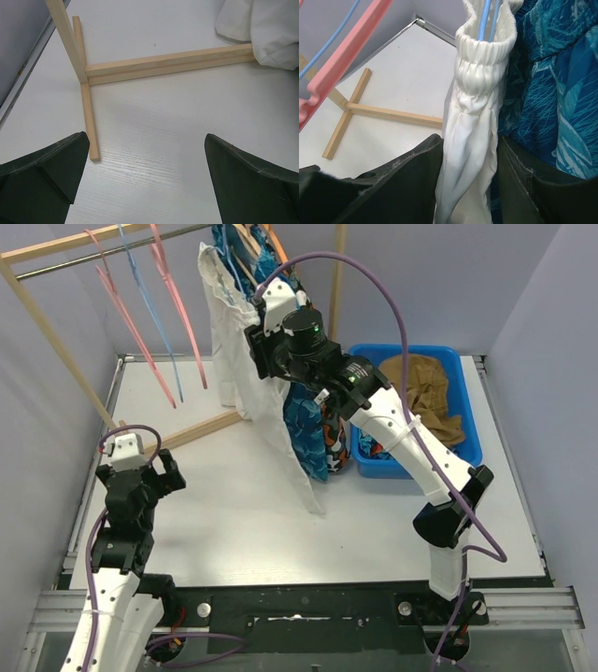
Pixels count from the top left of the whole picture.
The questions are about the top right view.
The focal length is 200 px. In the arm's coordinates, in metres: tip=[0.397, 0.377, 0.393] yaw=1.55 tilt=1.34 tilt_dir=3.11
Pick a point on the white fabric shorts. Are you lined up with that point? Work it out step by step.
White fabric shorts: at (472, 121)
Spot straight below the gripper: (468, 135)
Offset right in the image ≈ 0.000 m
Offset up in the image ≈ -0.009 m (measured parallel to the ground, though from here the point appears above the landing spot)
Image right, in the arm's axes = (cos(yaw), sin(yaw)) = (cos(1.55), sin(1.55)) = (0.021, 1.000)
Image up, in the arm's axes = (-sin(yaw), cos(yaw)) = (-1.000, 0.021)
Move = offset right × image right + offset up × image up = 0.000 × (0.021, 1.000) + (-0.009) × (-1.000, 0.021) = (0.009, 0.000) m
New position = tip + move = (0.397, 0.377) + (0.009, 0.000) = (0.406, 0.377) m
Length of the move = √(0.009² + 0.000²) = 0.009 m
Lined up (within 0.02 m)? 0.009 < 0.02, so yes
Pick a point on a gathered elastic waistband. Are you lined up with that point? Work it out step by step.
Gathered elastic waistband: at (481, 61)
Spot straight below the gripper: (468, 135)
Offset right in the image ≈ 0.004 m
Offset up in the image ≈ 0.015 m
Image right, in the arm's axes = (cos(yaw), sin(yaw)) = (cos(1.55), sin(1.55)) = (0.021, 1.000)
Image up, in the arm's axes = (-sin(yaw), cos(yaw)) = (-1.000, 0.021)
Move = offset right × image right + offset up × image up = 0.004 × (0.021, 1.000) + 0.015 × (-1.000, 0.021) = (-0.015, 0.004) m
New position = tip + move = (0.397, 0.377) + (-0.015, 0.004) = (0.382, 0.381) m
Length of the move = √((-0.015)² + 0.004²) = 0.016 m
Lined up (within 0.02 m)? 0.016 < 0.02, so yes
